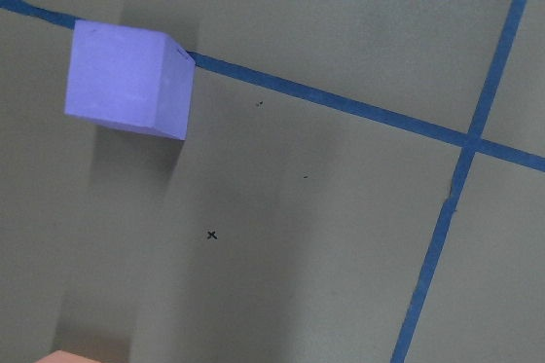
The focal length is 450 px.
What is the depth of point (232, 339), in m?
0.354
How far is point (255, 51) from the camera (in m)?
0.338
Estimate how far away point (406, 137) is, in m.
0.338
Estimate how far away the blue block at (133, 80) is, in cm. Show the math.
Real span ≈ 8.1 cm
Opposite edges: (69, 70), (191, 89)
Span in the image = √((191 - 69)² + (89 - 70)²) = 123 px
Distance from the camera = focal length × real span / span in the image = 450 × 8.1 / 123 = 29.6 cm
